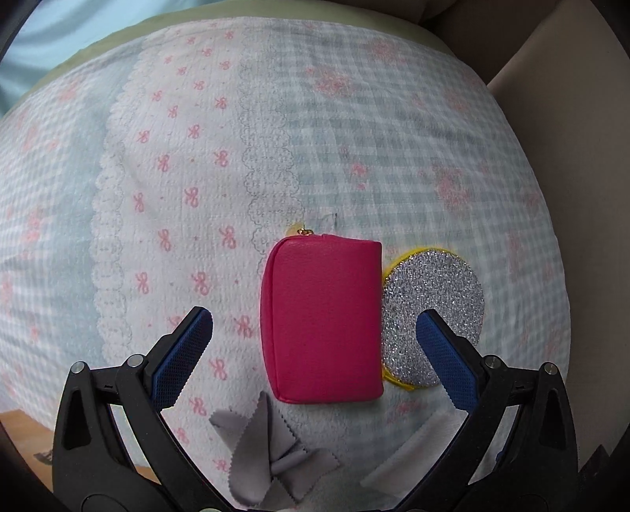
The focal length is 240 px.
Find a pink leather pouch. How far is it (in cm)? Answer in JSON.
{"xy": [322, 292], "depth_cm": 12.6}
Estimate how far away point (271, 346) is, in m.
0.123
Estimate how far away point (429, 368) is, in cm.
14.7
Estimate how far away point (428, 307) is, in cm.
15.6
